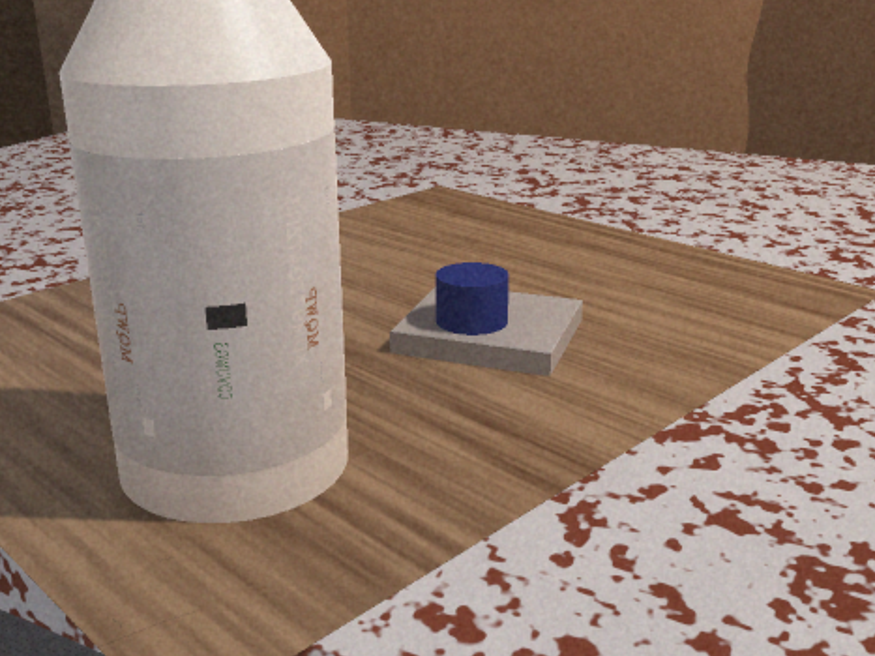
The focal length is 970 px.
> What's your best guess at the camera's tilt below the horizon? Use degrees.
23 degrees
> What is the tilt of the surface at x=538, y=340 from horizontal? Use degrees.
1 degree
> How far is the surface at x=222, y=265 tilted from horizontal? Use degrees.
90 degrees
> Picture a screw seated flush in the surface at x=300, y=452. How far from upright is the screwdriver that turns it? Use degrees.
89 degrees
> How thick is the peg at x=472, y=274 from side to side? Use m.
0.028m
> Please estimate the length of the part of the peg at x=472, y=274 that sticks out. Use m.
0.019m
